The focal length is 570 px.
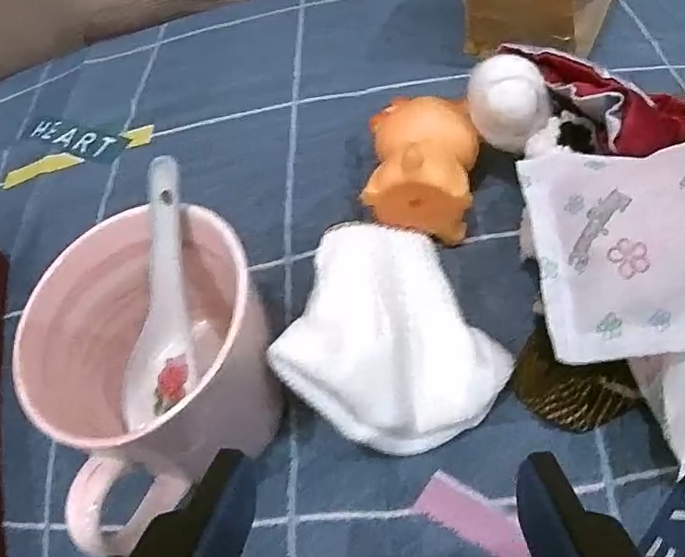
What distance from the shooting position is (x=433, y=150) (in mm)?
251

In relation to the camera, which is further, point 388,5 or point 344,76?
point 388,5

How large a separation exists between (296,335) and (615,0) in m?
0.373

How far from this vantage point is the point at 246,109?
358 millimetres

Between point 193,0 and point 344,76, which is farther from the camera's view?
point 193,0

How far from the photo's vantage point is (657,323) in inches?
6.47

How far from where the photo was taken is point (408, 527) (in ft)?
0.644

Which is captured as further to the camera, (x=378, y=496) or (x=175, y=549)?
(x=378, y=496)

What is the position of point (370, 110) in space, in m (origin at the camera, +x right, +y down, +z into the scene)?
(0.016, -0.102, 0.334)

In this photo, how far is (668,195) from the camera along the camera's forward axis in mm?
176

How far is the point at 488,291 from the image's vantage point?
25.1 cm

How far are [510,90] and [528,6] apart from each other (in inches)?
4.14

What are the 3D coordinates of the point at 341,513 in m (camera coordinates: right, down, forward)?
(-0.001, 0.090, 0.204)

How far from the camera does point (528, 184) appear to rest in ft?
0.658

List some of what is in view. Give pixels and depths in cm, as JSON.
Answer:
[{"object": "crumpled white towel", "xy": [390, 341], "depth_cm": 19.7}, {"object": "orange toy", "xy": [423, 170], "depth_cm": 24.2}, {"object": "pink mug", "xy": [129, 324], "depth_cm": 23.2}, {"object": "patterned handkerchief", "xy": [649, 253], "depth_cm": 16.9}]

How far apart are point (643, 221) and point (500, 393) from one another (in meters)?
0.091

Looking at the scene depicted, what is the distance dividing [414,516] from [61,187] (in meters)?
0.317

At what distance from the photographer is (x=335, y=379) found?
18.6 cm
